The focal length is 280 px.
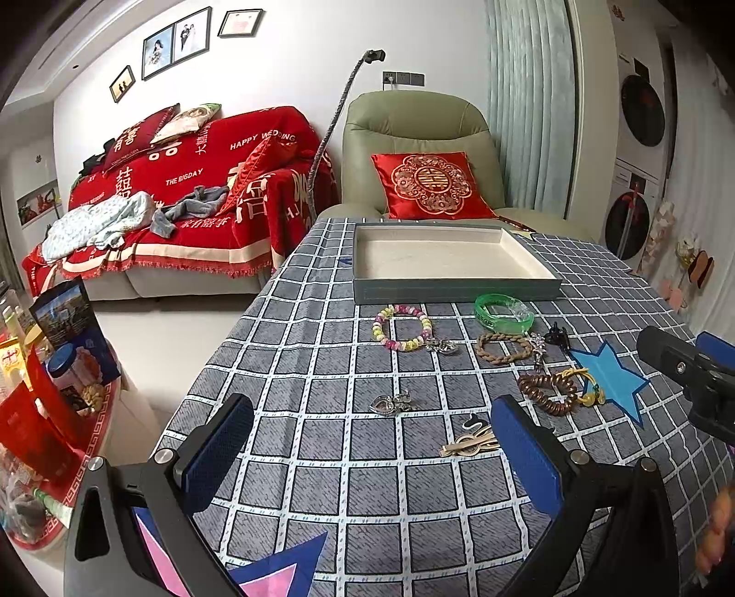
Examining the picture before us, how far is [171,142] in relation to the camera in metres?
1.238

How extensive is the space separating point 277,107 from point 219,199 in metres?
0.737

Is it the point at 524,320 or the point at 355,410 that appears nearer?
the point at 355,410

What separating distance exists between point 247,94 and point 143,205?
0.974 meters

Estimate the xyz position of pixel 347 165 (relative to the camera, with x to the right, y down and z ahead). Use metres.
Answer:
(-0.103, -0.671, 1.155)

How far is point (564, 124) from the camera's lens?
2.546 ft

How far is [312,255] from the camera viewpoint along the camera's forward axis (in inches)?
18.06

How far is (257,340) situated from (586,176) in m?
1.402

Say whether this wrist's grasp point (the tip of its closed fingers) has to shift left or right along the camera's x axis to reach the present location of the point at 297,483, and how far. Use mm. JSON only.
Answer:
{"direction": "left", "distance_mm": 51}

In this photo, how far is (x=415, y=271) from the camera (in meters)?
0.406

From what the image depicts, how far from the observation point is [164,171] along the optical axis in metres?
1.305

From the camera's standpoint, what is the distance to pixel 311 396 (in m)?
0.236

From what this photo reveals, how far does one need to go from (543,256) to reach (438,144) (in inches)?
36.74

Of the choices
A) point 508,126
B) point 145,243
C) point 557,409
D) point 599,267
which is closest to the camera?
point 557,409

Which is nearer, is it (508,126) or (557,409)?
(557,409)

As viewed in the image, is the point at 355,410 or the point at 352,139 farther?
the point at 352,139

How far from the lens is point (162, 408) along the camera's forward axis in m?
0.812

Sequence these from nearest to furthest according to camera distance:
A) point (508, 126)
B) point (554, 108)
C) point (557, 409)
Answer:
1. point (557, 409)
2. point (554, 108)
3. point (508, 126)

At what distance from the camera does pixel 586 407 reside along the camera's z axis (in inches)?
7.99

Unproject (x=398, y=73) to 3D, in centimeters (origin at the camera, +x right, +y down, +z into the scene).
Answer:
(17.4, -149.0, 127.9)

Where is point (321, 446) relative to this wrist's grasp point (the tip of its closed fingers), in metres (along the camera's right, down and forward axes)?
(-0.037, 0.065, 0.065)

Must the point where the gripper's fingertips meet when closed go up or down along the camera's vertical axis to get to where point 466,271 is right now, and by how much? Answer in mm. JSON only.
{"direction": "up", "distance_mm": 99}

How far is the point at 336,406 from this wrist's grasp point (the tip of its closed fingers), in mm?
108

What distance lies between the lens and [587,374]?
0.232 meters

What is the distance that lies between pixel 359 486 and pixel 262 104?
79.71 inches

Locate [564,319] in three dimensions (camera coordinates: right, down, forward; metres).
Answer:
(0.258, 0.008, 0.314)

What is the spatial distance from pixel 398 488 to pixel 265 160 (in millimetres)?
1179
